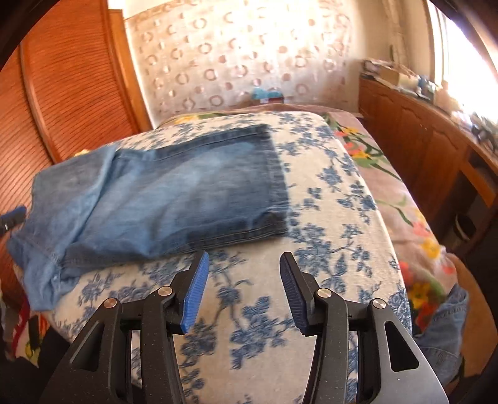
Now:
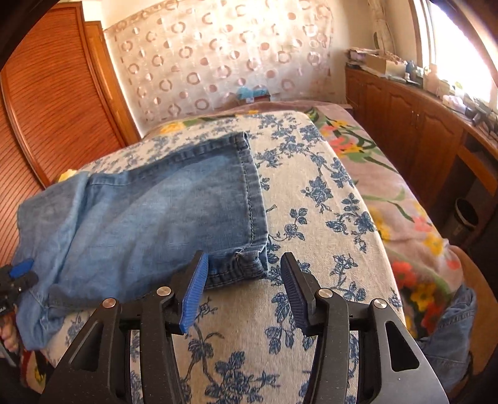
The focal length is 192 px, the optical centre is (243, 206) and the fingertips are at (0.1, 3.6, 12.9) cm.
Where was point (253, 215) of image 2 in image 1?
[277, 188]
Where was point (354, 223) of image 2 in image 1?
[359, 202]
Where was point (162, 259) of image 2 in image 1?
[194, 220]
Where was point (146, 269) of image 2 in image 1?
[178, 228]
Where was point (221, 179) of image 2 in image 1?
[248, 161]
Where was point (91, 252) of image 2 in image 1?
[119, 214]
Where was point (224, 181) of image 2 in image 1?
[250, 163]
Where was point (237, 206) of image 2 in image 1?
[262, 181]
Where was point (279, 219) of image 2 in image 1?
[297, 194]
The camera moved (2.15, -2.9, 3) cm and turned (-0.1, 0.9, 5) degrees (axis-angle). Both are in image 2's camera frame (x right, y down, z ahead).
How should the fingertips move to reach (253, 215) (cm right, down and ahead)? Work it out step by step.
Match in image 1: (277, 188)
Lens distortion: small
Without the rotation = (277, 188) rotated by (0.1, -0.9, -5) degrees = (272, 185)
Shift in y = 185 − 215 = -30 px
Pixels from centre = 185 − 206 = -21 px
Depth = (focal length × move down − pixels from centre × move ahead) / shift = (192 × (-2.9) − (-21) × 3) / (-30) = (-556.8 − (-63)) / (-30) = -493.8 / (-30) = 16.5 cm
Right of the camera = (x − centre x) × depth / focal length = (253 − 243) × 16.5 / 192 = 0.9 cm
Down from the camera = (y − centre y) × depth / focal length = (215 − 206) × 16.5 / 192 = 0.8 cm
From the fingertips = (right, down, depth) − fingertips = (0.9, 0.8, 16.5) − (0.1, 3.6, 12.9) = (0.8, -2.8, 3.6) cm
Would closing now pinch that exact spot? no
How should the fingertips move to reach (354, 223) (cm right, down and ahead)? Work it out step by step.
Match in image 1: (359, 202)
Lens distortion: too large to triangulate
Estimated depth ≈ 14.4 cm
Right of the camera ≈ 9.5 cm
Down from the camera ≈ 1.5 cm
From the fingertips = (right, down, depth) − fingertips = (9.5, 1.5, 14.4) − (0.1, 3.6, 12.9) = (9.4, -2.1, 1.5) cm
Would closing now pinch that exact spot? no
